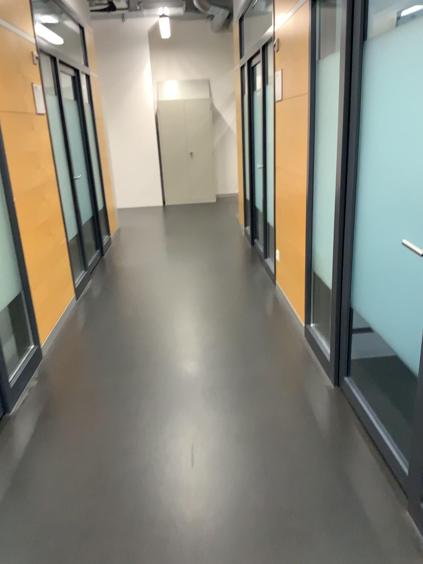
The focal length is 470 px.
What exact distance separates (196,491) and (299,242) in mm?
1945

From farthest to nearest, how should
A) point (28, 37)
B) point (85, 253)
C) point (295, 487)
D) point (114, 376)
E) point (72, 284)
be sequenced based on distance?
point (85, 253) > point (72, 284) > point (28, 37) > point (114, 376) > point (295, 487)

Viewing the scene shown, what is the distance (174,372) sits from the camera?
288 centimetres

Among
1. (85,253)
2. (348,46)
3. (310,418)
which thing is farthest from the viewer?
(85,253)

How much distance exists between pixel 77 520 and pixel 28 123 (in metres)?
2.40

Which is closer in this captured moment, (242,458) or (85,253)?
(242,458)

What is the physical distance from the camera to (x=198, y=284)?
14.6 feet

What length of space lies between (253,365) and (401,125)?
1.69 meters

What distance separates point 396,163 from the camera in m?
1.77

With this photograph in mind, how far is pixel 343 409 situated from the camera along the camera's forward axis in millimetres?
2418

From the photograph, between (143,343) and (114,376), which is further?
(143,343)

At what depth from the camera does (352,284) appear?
7.72 feet

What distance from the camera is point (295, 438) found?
222cm

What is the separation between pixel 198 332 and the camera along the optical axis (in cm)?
342

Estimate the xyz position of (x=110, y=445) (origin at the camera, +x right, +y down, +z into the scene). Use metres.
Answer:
(-0.48, 0.81, 2.24)

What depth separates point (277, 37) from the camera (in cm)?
313

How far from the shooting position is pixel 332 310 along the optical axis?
8.31ft

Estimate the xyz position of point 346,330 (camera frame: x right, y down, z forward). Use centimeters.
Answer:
(70, 28, 243)

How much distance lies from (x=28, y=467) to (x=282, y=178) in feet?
8.60

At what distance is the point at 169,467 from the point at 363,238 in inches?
53.4

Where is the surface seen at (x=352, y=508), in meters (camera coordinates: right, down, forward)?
(0.55, 0.90, 1.80)

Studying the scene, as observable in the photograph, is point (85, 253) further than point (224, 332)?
Yes

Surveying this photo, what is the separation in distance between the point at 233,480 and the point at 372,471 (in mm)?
586
